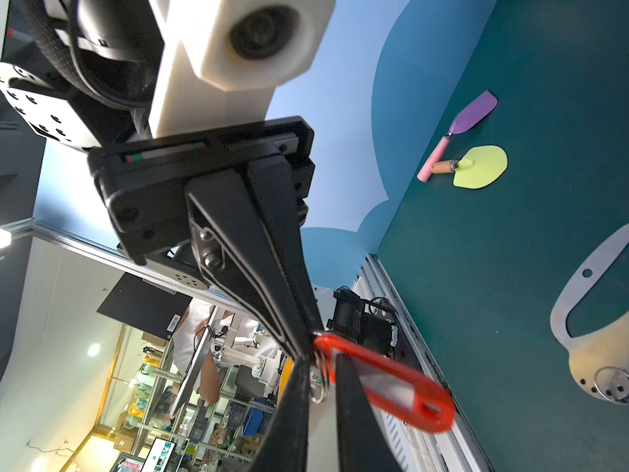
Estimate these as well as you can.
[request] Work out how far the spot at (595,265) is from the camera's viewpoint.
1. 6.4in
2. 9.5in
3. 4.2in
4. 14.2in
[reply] 2. 9.5in
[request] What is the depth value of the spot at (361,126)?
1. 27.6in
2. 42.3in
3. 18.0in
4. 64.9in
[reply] 1. 27.6in
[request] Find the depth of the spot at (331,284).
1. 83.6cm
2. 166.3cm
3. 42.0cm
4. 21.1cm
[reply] 1. 83.6cm
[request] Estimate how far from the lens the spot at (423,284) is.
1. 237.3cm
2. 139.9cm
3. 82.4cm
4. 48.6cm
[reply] 4. 48.6cm
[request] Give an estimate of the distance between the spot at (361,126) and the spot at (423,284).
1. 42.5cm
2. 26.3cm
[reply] 1. 42.5cm
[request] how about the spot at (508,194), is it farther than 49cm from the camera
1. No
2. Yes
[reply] 1. No
